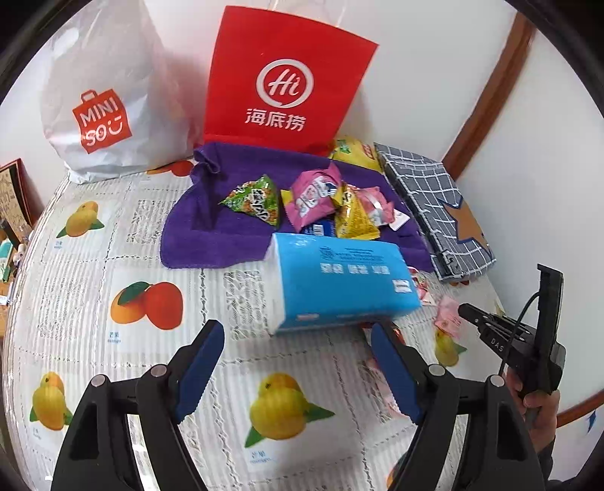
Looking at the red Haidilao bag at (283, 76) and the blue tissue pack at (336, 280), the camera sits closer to the blue tissue pack.
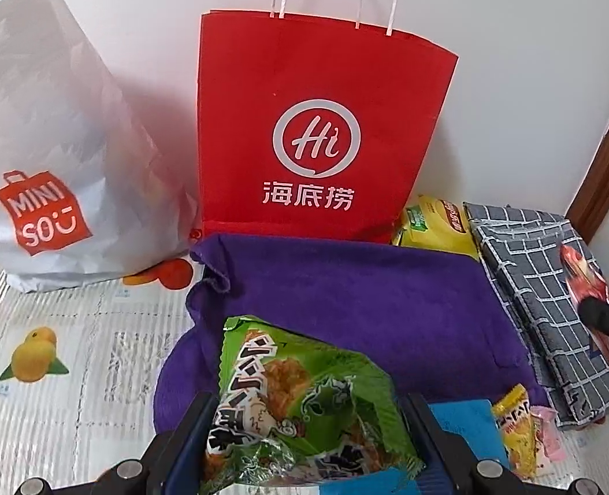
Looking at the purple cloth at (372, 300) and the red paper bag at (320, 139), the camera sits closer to the red paper bag.
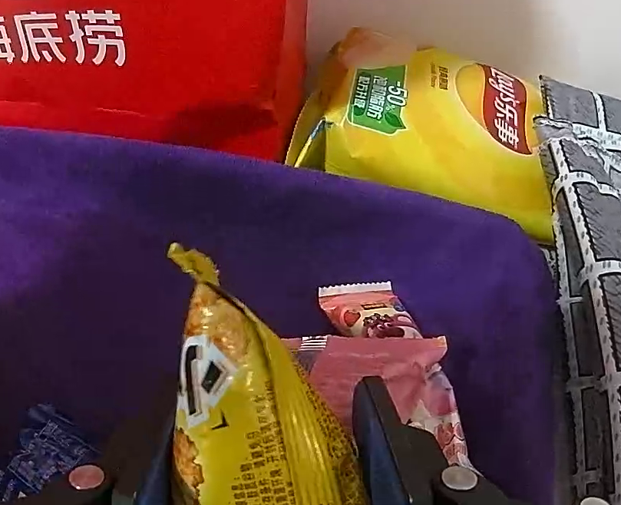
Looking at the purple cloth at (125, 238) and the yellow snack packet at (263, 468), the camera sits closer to the yellow snack packet.
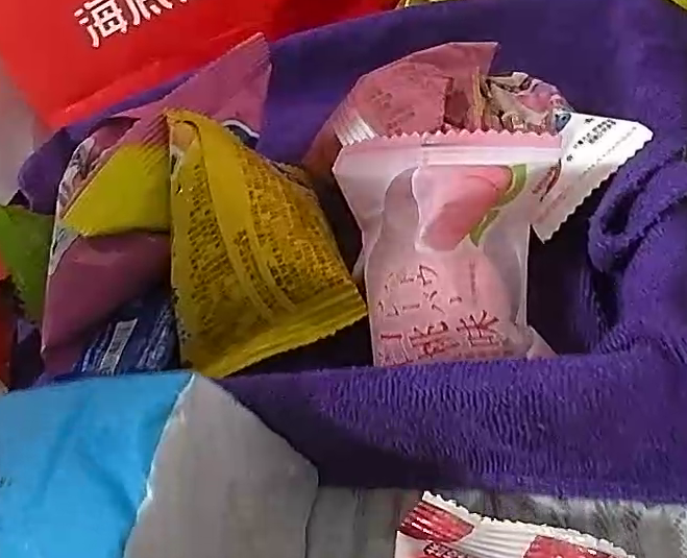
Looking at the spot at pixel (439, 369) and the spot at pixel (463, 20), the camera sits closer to the spot at pixel (439, 369).
